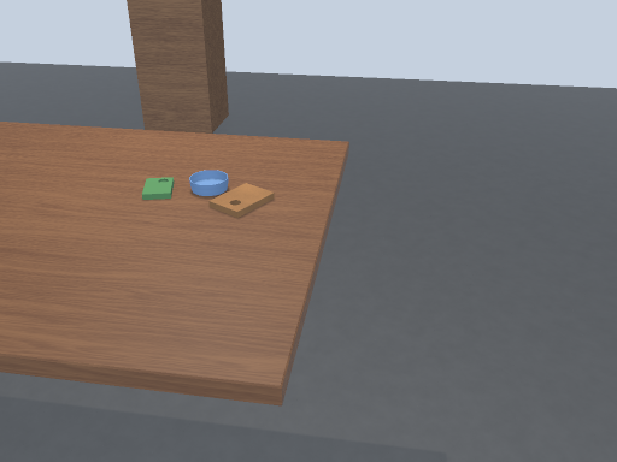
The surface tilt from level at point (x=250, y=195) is 0 deg.
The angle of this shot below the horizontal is 29 deg.
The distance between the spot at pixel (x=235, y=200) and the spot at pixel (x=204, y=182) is 4 in.
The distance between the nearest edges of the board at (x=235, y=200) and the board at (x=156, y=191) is 3 in.
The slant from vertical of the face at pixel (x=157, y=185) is 87 deg.
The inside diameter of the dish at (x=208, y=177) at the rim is 3 in.
